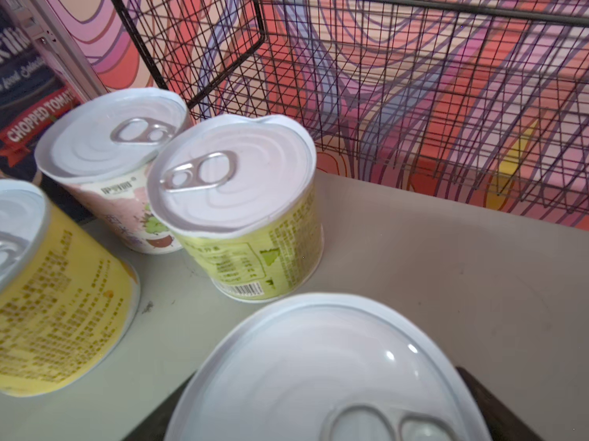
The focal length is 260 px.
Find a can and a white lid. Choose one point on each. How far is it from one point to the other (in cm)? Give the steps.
Can: at (52, 294), depth: about 10.6 cm
White lid: at (112, 133), depth: about 13.9 cm
Difference in the image plane: about 7.3 cm
Depth difference = 13.9 - 10.6 = 3.3 cm
Total distance = sqrt(difference in the image plane^2 + depth difference^2) = sqrt(7.3^2 + 3.3^2) = 8.0 cm
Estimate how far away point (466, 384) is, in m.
0.081
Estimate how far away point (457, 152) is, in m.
0.352
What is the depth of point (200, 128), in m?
0.135
